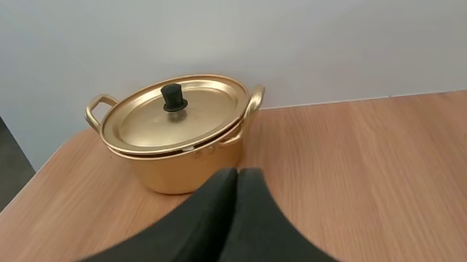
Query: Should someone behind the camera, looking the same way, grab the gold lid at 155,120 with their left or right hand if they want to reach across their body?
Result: Right
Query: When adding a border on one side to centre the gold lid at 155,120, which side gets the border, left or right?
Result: Left
